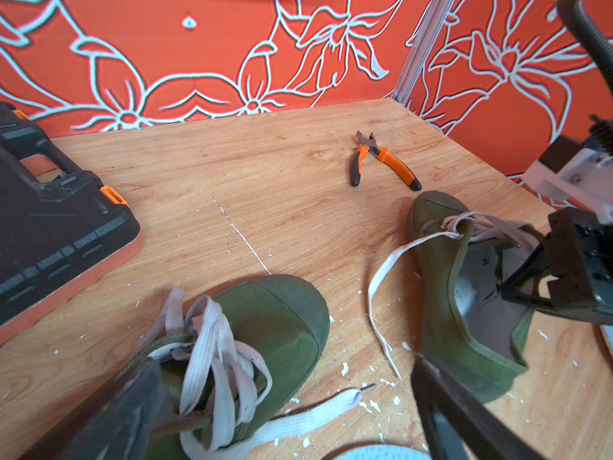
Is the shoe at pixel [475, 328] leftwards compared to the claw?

No.

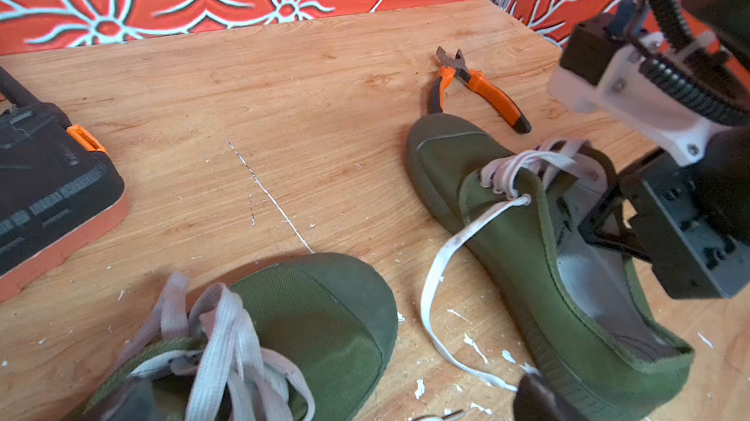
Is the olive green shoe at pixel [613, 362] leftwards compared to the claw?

No.

